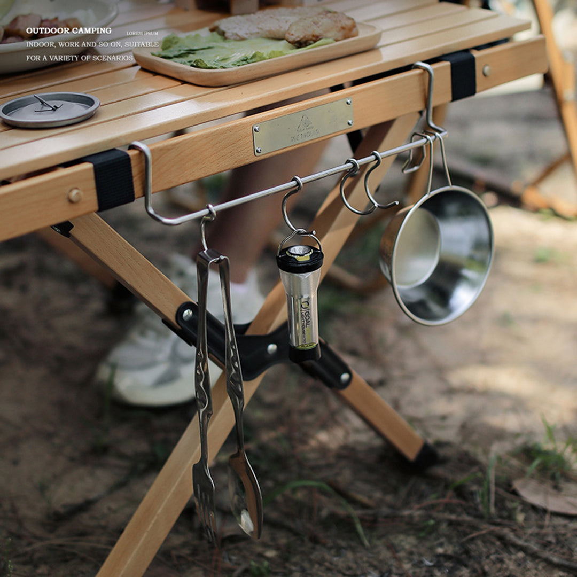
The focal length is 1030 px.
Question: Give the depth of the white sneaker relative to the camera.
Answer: 49.6 inches

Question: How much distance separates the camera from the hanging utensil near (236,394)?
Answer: 32.8 inches

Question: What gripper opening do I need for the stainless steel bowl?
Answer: 4.2 inches

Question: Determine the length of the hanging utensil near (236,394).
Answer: 10.6 inches

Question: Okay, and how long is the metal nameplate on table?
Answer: 3.3 inches

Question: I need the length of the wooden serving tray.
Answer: 7.9 inches

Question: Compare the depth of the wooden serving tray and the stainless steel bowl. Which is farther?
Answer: the stainless steel bowl

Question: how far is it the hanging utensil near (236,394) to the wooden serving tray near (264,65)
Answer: 10.8 inches

